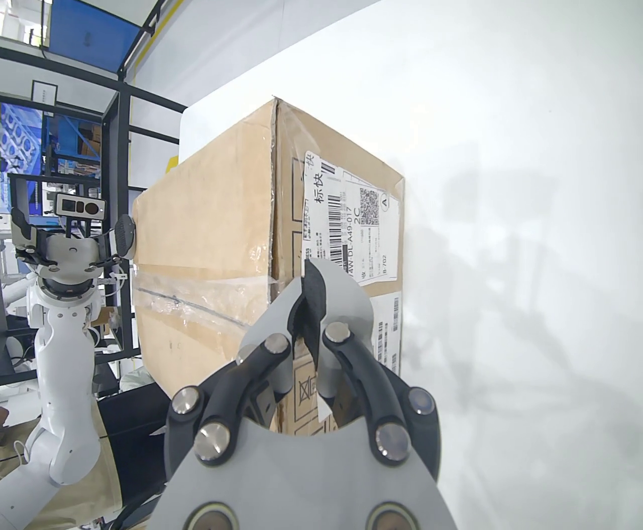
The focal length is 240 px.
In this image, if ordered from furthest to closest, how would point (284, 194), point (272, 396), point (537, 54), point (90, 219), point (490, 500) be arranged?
point (90, 219), point (490, 500), point (537, 54), point (284, 194), point (272, 396)

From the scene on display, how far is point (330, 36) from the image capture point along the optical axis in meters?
0.286

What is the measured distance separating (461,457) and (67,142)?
11.984 ft

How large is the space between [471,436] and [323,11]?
5.268 feet

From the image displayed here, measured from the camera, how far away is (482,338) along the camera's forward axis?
0.201 m

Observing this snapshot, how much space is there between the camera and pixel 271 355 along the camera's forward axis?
0.261ft

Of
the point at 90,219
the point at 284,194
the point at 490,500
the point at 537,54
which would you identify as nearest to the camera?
the point at 284,194

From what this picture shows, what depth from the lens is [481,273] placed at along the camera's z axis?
199 millimetres

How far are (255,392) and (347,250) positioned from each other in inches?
4.53

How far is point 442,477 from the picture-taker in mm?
230

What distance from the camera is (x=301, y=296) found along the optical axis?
109mm

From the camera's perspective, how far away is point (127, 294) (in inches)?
27.39

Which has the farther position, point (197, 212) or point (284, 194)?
point (197, 212)

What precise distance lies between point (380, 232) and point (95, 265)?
374 mm

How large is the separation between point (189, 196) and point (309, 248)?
0.393 ft

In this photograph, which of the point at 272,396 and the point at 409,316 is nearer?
the point at 272,396

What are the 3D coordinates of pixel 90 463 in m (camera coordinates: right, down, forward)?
(-0.433, 0.380, 0.428)

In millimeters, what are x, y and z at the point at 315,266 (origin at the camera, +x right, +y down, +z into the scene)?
(0, 1, 107)

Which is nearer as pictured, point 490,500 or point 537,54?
point 537,54

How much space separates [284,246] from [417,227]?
156 millimetres

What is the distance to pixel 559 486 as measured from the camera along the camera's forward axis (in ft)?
0.541

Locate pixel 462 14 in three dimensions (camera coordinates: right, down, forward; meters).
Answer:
(0.129, -0.221, 0.187)

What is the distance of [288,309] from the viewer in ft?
0.335
